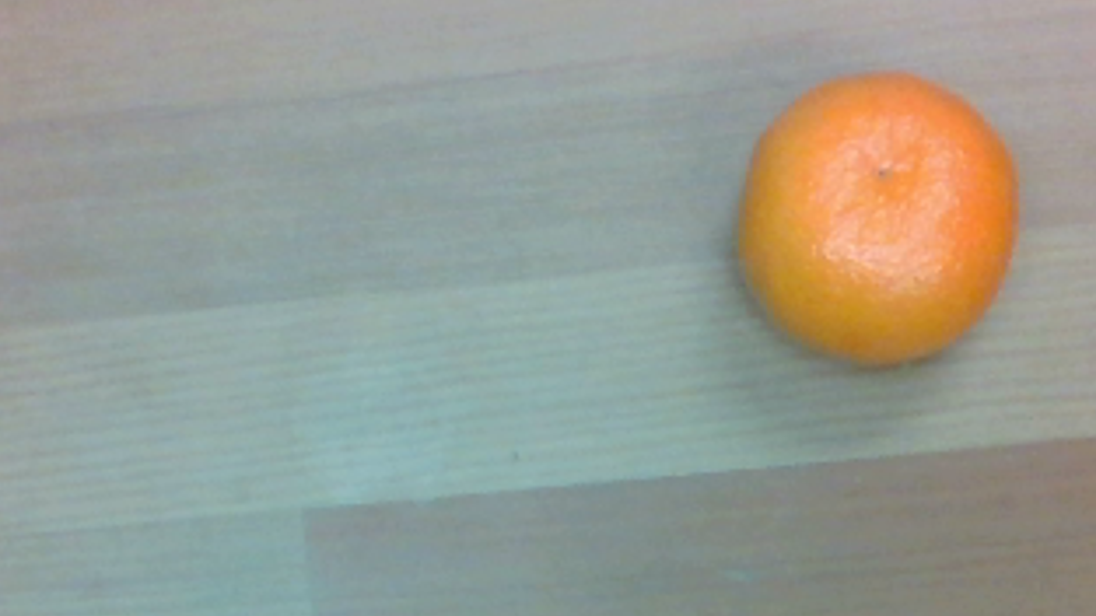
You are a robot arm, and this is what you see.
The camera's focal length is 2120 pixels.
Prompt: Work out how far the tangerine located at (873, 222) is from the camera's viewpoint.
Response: 0.396 m, roughly.

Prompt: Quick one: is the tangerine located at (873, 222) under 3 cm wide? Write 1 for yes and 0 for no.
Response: 0

